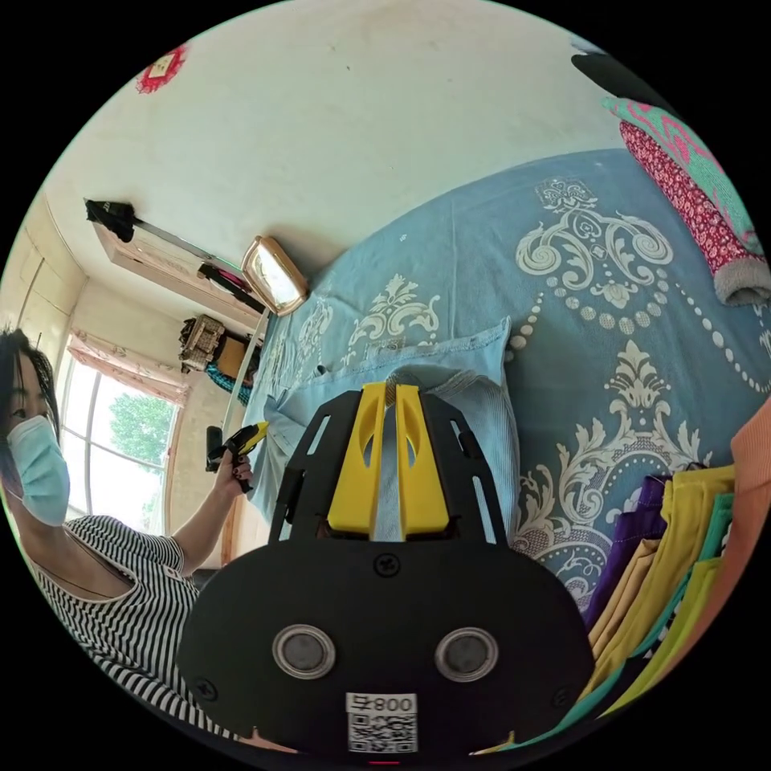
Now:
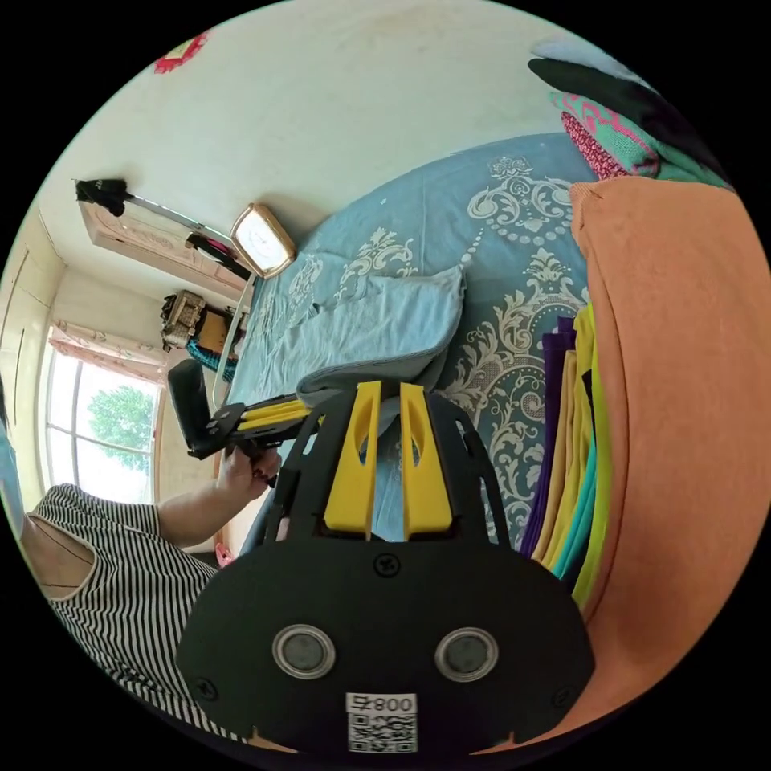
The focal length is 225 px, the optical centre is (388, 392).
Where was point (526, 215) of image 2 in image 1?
[604, 276]
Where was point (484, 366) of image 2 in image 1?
[528, 533]
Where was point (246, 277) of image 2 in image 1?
[260, 310]
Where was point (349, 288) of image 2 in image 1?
[358, 354]
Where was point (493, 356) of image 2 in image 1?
[543, 522]
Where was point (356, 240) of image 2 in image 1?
[369, 288]
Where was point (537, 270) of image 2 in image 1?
[626, 383]
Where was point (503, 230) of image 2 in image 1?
[574, 301]
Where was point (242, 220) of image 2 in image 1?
[250, 254]
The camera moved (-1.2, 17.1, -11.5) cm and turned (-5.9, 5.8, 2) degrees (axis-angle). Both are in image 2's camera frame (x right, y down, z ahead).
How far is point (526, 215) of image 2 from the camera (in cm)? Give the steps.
Same point in image 1: (604, 276)
Lens distortion: too large to triangulate
Estimated depth ≈ 32.0 cm
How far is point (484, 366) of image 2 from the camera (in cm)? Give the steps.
Same point in image 1: (528, 533)
Lens distortion: too large to triangulate
Estimated depth ≈ 33.3 cm
